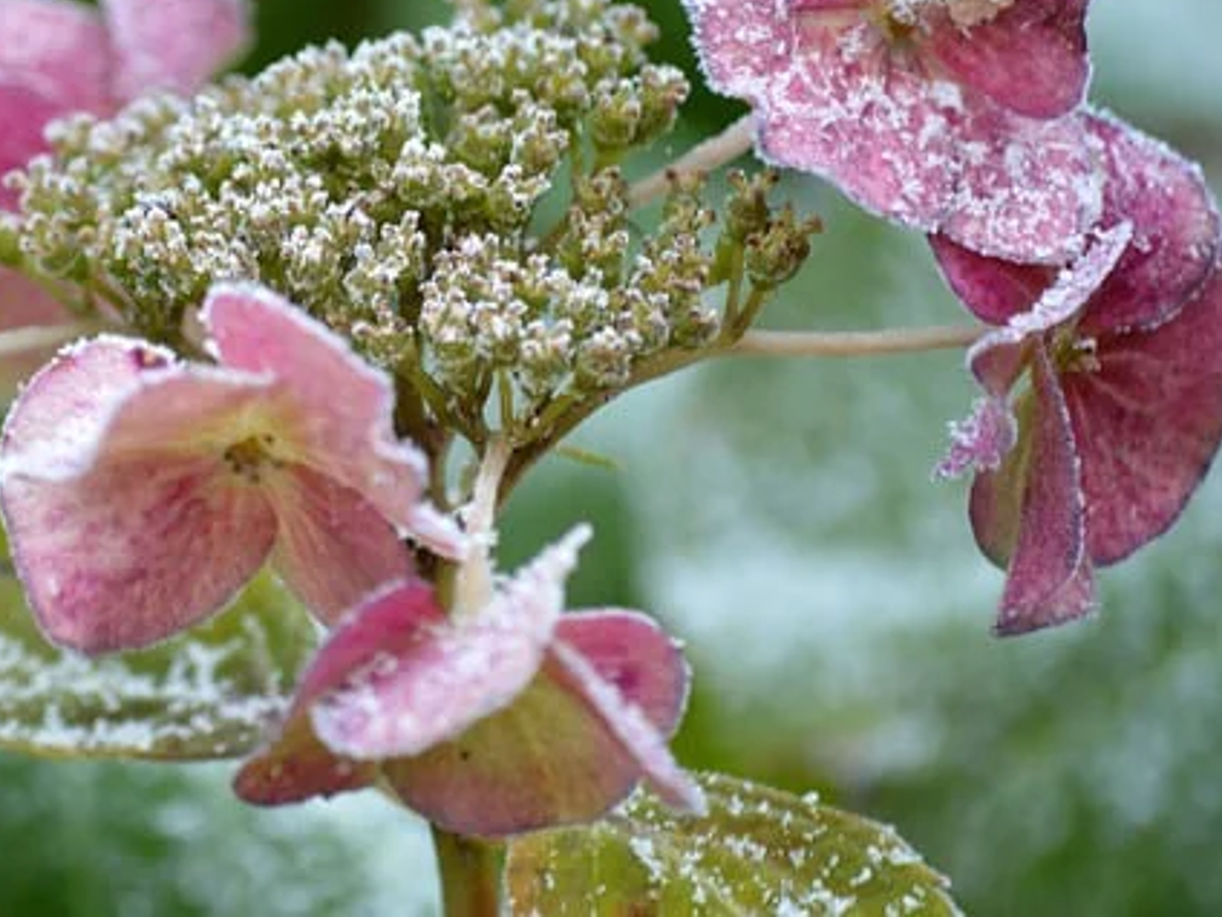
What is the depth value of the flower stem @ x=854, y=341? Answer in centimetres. 25
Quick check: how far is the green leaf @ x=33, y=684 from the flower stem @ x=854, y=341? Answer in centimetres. 7
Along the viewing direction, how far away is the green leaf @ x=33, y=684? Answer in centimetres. 28
